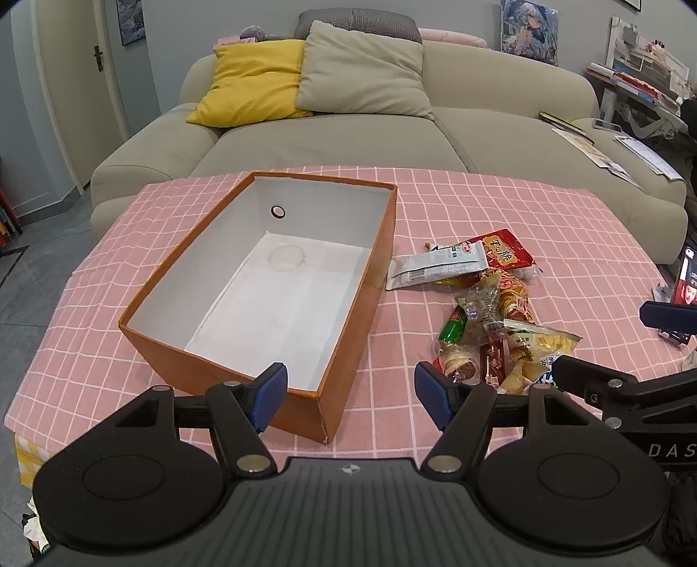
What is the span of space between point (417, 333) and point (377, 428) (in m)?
0.126

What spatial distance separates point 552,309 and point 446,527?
1.453 ft

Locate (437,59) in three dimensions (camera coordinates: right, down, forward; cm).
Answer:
(34.7, -92.3, 101.6)

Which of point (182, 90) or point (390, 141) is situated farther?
point (182, 90)

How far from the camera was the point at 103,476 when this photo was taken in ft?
0.147

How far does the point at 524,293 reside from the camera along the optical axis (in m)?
0.363

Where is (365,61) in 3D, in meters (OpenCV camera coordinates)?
(0.052, -0.767, 0.886)

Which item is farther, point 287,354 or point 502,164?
point 502,164

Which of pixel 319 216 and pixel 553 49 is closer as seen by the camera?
pixel 319 216

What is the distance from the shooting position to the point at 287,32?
3.456ft

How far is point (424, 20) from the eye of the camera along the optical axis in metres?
1.029

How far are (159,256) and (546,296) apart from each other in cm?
61.9

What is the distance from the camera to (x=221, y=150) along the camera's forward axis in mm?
822

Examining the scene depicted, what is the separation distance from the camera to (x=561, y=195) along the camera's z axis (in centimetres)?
61.8

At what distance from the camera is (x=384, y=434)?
29.6 cm

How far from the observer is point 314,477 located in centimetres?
5.7

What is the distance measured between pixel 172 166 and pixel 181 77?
0.873 m

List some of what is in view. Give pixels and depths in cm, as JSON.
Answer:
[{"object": "pink checked tablecloth", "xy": [501, 205], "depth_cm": 57.4}, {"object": "beige sofa", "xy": [349, 131], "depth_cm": 81.8}, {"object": "open orange box", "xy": [153, 345], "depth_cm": 24.8}]
